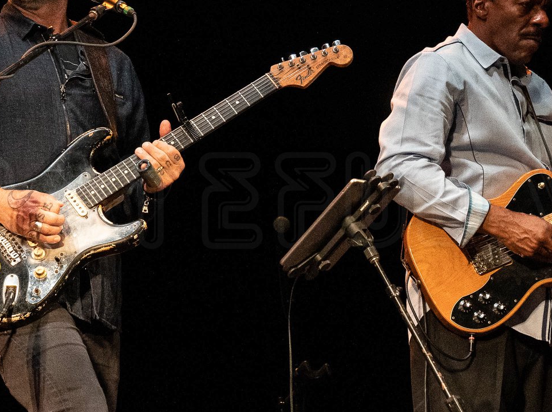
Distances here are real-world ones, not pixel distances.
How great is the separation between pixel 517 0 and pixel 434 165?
859 mm

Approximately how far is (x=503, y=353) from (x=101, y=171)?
1438 millimetres

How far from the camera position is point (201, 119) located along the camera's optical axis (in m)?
7.54

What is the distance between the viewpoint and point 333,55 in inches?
330

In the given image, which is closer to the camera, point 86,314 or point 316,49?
point 86,314

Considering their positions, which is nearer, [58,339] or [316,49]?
[58,339]

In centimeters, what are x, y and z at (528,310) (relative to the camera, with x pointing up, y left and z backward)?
(-34, -82, -729)

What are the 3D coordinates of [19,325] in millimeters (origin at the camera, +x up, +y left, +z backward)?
(-357, 766, -6707)

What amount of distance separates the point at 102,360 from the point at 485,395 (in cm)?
122

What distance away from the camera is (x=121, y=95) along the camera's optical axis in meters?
7.75

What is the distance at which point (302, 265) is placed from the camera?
6.82 metres

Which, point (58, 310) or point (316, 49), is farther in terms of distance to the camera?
point (316, 49)

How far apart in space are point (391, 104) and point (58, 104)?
3.96 feet

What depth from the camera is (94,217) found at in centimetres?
698

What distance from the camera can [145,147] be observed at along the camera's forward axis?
23.6ft

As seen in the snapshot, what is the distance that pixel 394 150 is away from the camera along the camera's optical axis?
746 cm

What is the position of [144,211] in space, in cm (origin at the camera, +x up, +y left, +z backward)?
(-2, 43, -741)

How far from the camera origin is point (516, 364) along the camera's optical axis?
7.28 meters

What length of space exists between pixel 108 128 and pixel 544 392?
5.47 feet

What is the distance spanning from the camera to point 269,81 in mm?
7992

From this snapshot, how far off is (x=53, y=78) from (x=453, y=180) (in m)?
1.37
